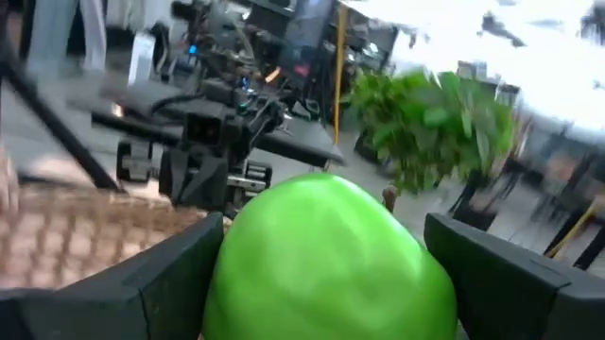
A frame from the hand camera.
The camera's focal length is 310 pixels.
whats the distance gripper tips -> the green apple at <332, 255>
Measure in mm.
33
